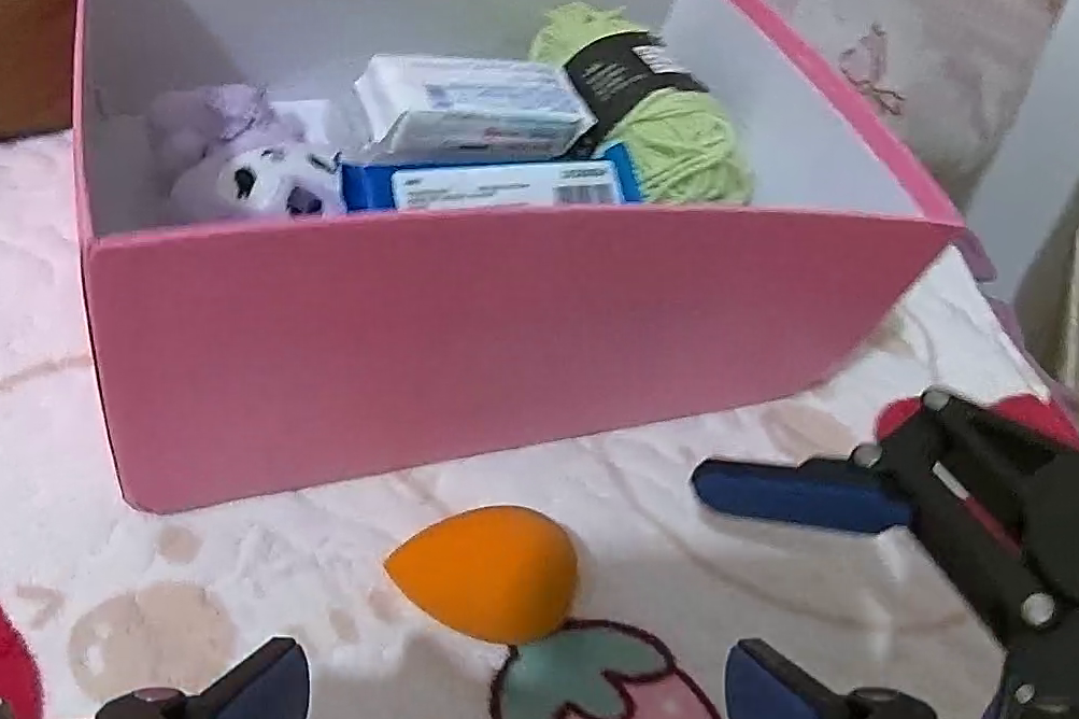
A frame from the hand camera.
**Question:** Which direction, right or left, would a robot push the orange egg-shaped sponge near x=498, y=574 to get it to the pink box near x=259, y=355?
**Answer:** Left

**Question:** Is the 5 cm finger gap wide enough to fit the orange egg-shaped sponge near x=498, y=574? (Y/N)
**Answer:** Y

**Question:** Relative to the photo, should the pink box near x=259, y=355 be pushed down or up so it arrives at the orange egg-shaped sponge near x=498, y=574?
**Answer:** Down

